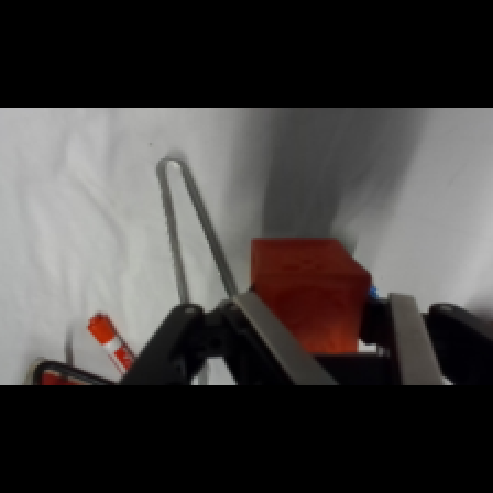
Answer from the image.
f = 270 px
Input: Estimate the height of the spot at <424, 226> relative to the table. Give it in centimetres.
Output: 0.0 centimetres.
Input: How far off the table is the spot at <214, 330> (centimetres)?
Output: 14.8 centimetres.
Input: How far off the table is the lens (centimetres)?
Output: 24.0 centimetres.
